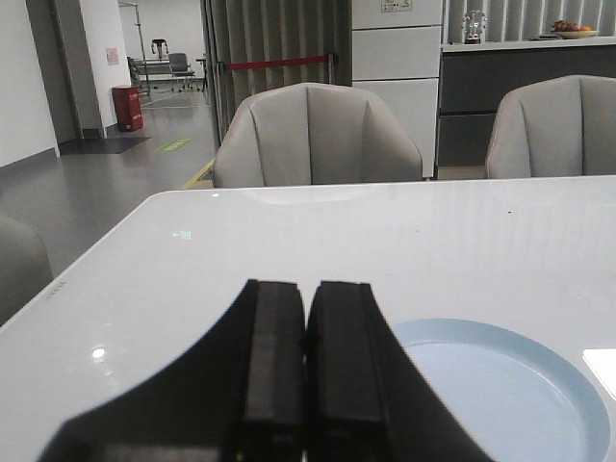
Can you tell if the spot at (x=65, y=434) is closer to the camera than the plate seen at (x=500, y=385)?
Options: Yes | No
Yes
